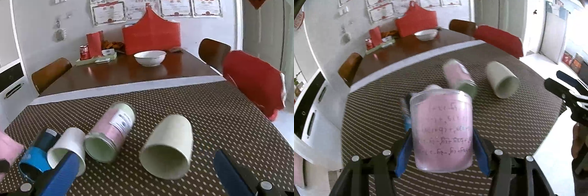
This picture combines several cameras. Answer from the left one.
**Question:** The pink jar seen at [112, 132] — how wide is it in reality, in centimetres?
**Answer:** Close to 6.4 centimetres.

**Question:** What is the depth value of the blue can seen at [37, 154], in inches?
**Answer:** The depth is 10.0 inches.

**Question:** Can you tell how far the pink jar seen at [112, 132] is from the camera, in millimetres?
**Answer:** Estimated at 300 millimetres.

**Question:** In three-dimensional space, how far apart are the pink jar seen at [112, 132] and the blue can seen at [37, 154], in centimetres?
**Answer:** It's about 15.4 centimetres.

